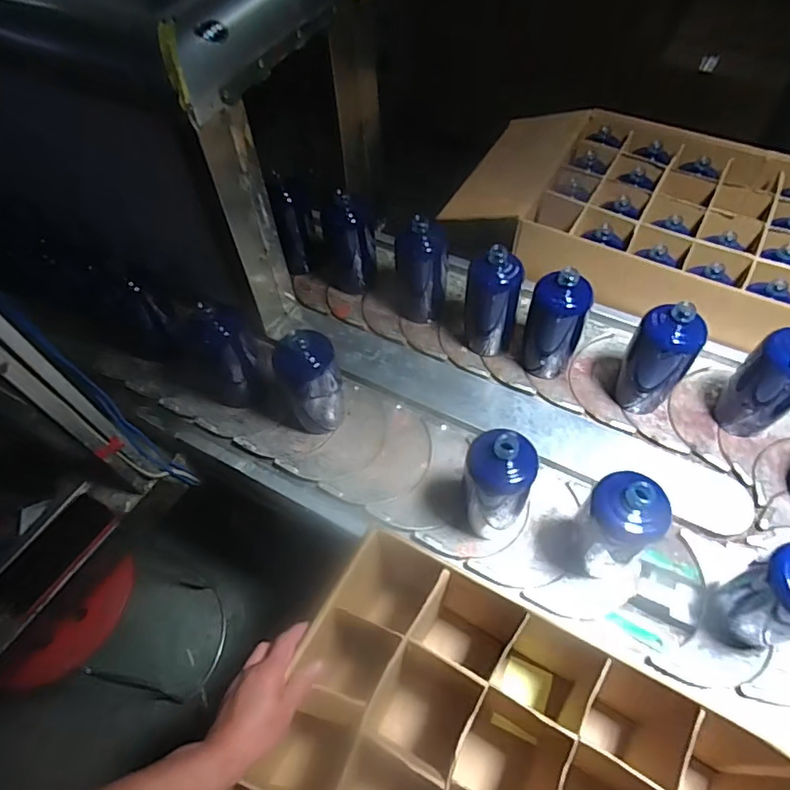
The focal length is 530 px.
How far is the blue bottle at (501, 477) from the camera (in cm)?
64.8
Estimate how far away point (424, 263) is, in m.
0.824
